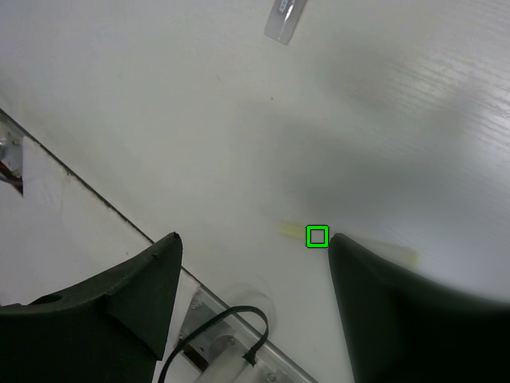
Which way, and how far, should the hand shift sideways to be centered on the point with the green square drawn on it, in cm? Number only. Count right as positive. 5.6
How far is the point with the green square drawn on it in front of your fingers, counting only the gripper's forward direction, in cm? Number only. 7.9
